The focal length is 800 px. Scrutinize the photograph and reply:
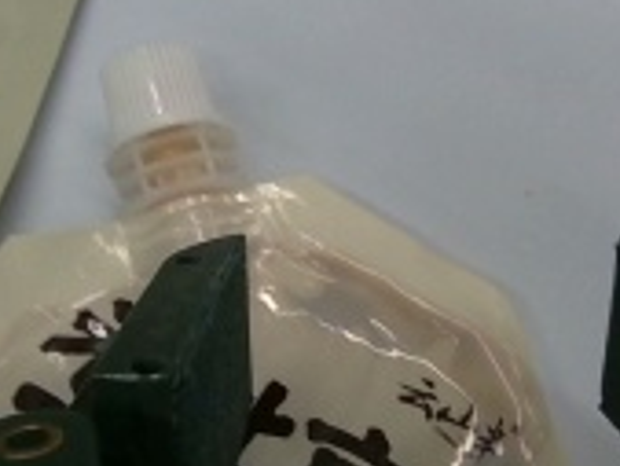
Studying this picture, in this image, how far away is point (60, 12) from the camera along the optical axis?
16.3cm

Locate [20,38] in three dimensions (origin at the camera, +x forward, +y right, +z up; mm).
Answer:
(158, -56, 38)

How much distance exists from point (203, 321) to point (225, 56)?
0.306ft

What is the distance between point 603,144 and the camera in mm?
150

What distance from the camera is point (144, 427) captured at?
68mm

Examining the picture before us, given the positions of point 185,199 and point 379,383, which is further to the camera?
point 185,199

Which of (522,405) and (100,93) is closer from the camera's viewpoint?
(522,405)

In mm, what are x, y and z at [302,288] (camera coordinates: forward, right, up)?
(134, -1, -9)

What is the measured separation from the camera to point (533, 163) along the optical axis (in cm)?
14.9

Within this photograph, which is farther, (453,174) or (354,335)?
(453,174)

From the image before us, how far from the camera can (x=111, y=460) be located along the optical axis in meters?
0.069

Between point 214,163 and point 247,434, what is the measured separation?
0.166 feet

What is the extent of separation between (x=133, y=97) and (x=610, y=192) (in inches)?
3.50

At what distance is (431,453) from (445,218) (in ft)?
0.149

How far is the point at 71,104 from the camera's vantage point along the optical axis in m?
0.156

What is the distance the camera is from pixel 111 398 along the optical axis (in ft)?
0.224

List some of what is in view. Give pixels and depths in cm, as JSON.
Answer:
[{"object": "spouted pouch", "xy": [321, 427], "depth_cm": 11.6}]

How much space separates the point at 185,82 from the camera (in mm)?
147
